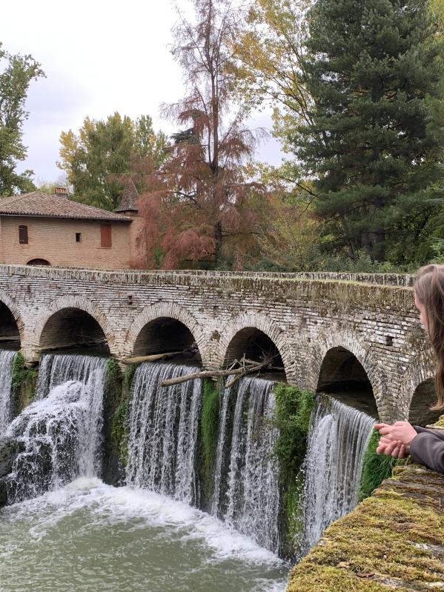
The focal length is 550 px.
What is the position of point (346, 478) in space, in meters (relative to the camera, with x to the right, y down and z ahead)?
(1.97, 2.89, 8.70)

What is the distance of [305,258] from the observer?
60.0 feet

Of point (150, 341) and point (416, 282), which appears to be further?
point (150, 341)

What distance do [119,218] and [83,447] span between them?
17.4 metres

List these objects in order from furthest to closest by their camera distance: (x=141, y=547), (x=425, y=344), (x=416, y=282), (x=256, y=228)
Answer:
(x=256, y=228), (x=141, y=547), (x=425, y=344), (x=416, y=282)

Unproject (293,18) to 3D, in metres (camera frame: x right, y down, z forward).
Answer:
(3.08, -11.99, 23.91)

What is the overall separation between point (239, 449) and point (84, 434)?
523cm

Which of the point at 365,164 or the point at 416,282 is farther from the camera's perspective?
the point at 365,164

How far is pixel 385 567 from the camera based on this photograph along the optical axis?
2063 millimetres

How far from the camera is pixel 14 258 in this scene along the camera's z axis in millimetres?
27093

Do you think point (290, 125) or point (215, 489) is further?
point (290, 125)

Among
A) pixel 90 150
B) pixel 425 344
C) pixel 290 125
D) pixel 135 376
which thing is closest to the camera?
pixel 425 344

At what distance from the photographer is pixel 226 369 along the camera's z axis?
12.6m

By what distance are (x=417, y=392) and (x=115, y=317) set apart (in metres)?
9.57

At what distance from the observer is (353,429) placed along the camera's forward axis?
8.72 m

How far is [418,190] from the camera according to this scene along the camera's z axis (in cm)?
1725

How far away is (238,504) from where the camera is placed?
11.2 m

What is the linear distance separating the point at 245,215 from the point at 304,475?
12171 millimetres

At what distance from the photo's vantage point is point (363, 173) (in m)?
18.3

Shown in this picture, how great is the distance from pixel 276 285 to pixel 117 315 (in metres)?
5.68

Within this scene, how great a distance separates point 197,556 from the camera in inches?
402

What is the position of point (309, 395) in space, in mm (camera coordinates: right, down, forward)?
(1640, 1863, 10317)

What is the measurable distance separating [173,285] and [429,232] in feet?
29.6
